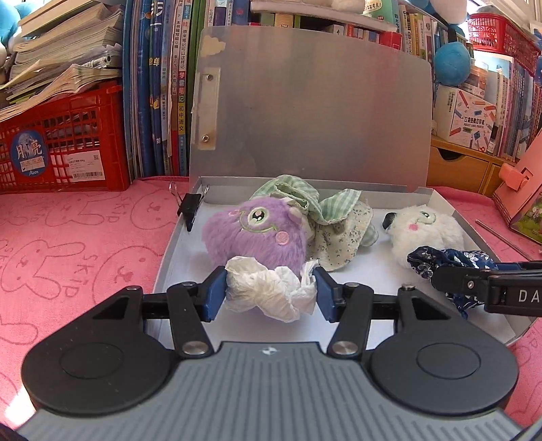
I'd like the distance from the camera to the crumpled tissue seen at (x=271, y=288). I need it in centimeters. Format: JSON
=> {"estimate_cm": 12.7}
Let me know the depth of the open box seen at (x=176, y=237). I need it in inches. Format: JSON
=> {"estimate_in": 7.2}
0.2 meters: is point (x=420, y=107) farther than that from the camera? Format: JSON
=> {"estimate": true}
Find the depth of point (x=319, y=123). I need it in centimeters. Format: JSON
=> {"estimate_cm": 29.0}
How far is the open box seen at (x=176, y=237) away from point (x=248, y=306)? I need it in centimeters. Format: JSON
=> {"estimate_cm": 8.7}
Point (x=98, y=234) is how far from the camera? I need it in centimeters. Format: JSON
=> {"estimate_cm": 21.6}
